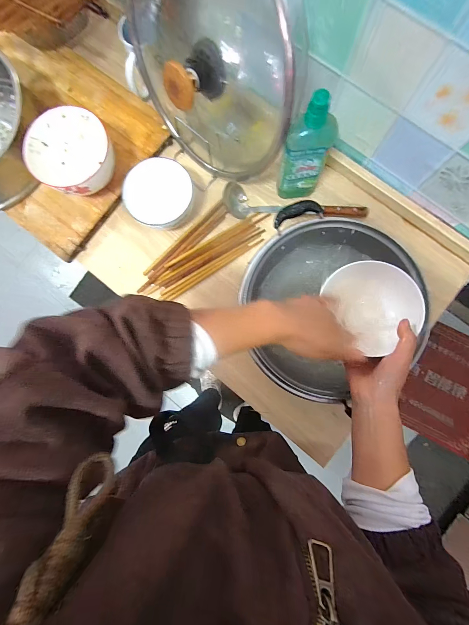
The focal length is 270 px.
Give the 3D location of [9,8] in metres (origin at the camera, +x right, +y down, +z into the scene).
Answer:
(-0.422, -0.572, 0.502)

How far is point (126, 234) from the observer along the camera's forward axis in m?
0.554

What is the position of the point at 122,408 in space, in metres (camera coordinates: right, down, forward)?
(-0.073, 0.063, 0.175)

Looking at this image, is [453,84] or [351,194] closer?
[453,84]

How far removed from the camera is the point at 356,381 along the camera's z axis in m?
0.345

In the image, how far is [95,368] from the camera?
176 mm

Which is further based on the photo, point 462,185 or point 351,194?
point 351,194

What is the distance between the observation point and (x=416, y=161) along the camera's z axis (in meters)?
0.432

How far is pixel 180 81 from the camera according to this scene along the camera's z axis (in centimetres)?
37.0

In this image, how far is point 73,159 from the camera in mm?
533

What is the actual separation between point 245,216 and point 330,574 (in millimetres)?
509

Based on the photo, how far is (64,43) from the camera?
1.874ft

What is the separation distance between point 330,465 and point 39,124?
808mm

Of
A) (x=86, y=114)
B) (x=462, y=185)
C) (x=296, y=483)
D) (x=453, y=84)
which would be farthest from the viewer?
(x=86, y=114)

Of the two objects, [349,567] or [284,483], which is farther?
[284,483]

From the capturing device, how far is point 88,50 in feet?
1.919

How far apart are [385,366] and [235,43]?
1.956ft

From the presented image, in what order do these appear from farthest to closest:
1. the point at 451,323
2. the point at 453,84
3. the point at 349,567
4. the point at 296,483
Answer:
1. the point at 451,323
2. the point at 453,84
3. the point at 296,483
4. the point at 349,567

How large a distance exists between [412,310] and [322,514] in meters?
0.286

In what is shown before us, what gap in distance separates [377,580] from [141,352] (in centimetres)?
19.7

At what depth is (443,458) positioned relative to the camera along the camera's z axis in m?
1.141

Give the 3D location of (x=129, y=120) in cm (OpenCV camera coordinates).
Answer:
(-22.1, -40.2, 56.0)

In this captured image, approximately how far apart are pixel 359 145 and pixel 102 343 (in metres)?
0.541
